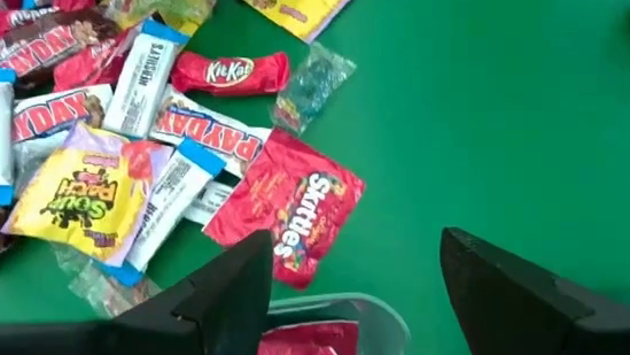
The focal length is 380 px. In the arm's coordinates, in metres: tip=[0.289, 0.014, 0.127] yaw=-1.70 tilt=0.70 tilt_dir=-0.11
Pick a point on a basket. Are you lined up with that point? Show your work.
Basket: at (333, 316)
Going straight down, the gripper lands at: (342, 289)
Offset right in the image ≈ -0.006 m
Offset up in the image ≈ -0.016 m
Image right, in the arm's axes = (cos(yaw), sin(yaw)) = (cos(-1.70), sin(-1.70)) = (-0.129, -0.992)
Image up, in the arm's axes = (-sin(yaw), cos(yaw)) = (0.992, -0.129)
Move = offset right · image right + offset up · image up = -0.006 · (-0.129, -0.992) + (-0.016) · (0.992, -0.129) = (-0.015, 0.008) m
Goal = tip + move = (0.289, 0.014) + (-0.015, 0.008) = (0.274, 0.022) m
Distance to move = √((-0.015)² + 0.008²) = 0.017 m
Lined up (within 0.02 m)? 0.017 < 0.02, so yes
